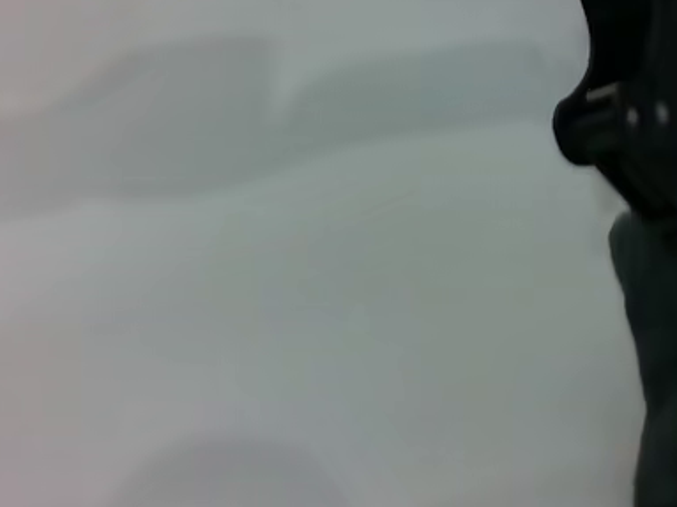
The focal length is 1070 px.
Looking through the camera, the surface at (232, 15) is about 21.5 in away.
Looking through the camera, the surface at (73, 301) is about 16.2 in away.
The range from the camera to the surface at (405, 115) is 18.4 in.
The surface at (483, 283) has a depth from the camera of 15.2 in.
